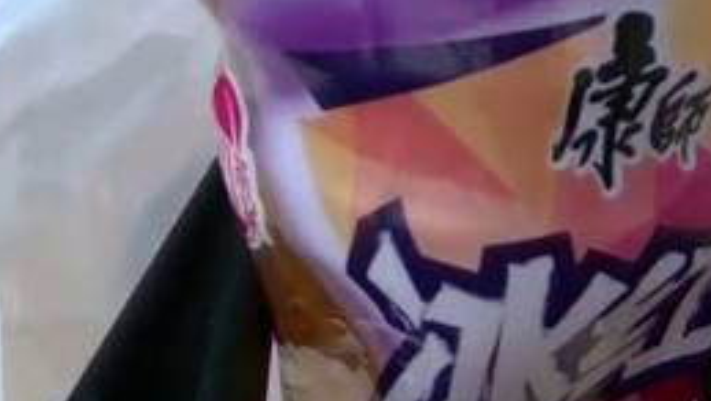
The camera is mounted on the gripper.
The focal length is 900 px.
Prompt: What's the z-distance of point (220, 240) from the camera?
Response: 0.100m.

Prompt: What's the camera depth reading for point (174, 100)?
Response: 0.281m.

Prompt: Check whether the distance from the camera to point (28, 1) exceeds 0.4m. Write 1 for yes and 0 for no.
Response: 0

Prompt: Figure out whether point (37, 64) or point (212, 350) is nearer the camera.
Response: Point (212, 350).

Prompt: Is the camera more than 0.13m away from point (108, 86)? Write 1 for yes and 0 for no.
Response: 1

